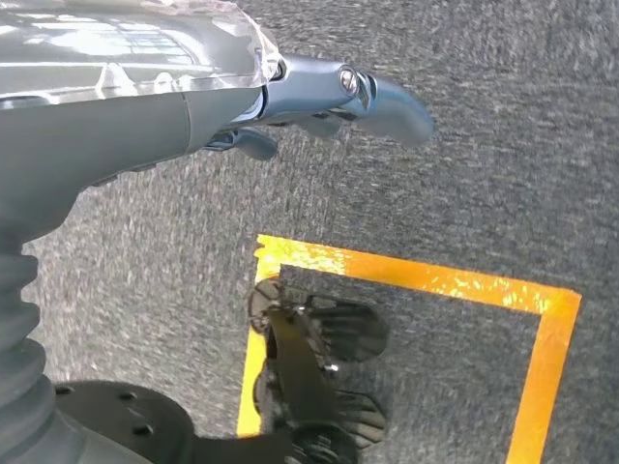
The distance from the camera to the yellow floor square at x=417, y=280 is 46.6 cm.
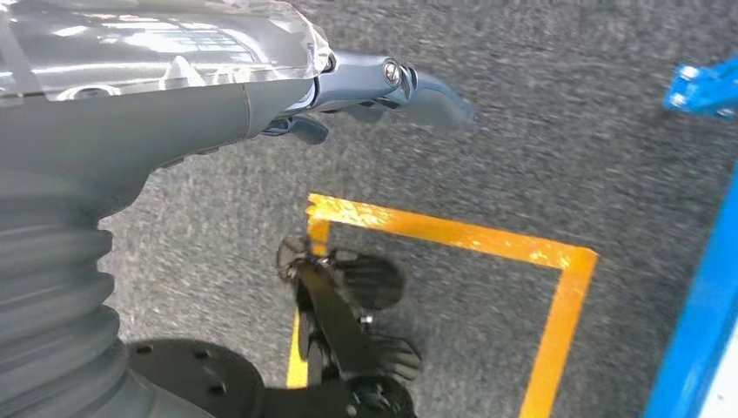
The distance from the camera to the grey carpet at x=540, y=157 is 44.7 cm.
